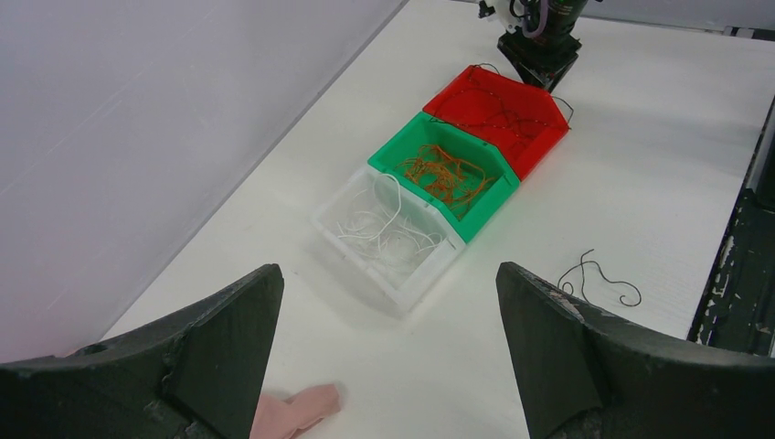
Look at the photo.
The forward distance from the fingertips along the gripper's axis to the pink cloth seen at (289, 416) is 1.1 inches.
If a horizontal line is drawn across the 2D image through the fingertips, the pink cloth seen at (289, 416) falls below it.
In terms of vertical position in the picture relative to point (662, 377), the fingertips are further up.
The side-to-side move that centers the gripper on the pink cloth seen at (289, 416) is 4.5 inches to the left.
